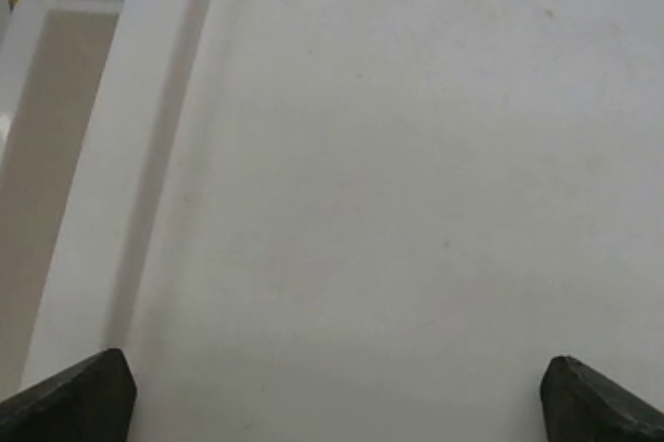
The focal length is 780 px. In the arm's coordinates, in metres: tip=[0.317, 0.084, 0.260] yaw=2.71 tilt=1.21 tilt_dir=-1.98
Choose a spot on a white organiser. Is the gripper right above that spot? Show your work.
White organiser: pixel (476, 96)
Where the gripper would land: (336, 377)
Error right in the picture ≈ 0.028 m
Error up in the picture ≈ 0.060 m
Picture right, in the arm's axes = (cos(yaw), sin(yaw)) = (cos(2.71), sin(2.71)) = (-0.908, 0.418)
Picture up, in the arm's axes = (-sin(yaw), cos(yaw)) = (-0.418, -0.908)
Move = error right · picture right + error up · picture up = 0.028 · (-0.908, 0.418) + 0.060 · (-0.418, -0.908) = (-0.051, -0.043) m
New position = tip + move = (0.317, 0.084) + (-0.051, -0.043) = (0.266, 0.041) m
Distance to move = √((-0.051)² + (-0.043)²) = 0.067 m
Lined up (within 0.02 m)? 0.067 ≥ 0.02, so no
